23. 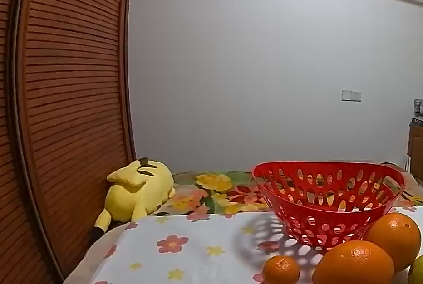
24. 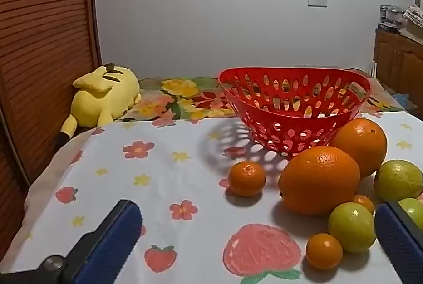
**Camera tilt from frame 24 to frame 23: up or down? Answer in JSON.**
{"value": "up"}

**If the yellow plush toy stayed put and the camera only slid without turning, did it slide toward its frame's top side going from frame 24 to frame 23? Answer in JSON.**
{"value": "yes"}

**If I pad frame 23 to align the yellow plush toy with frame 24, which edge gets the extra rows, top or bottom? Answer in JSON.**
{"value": "bottom"}

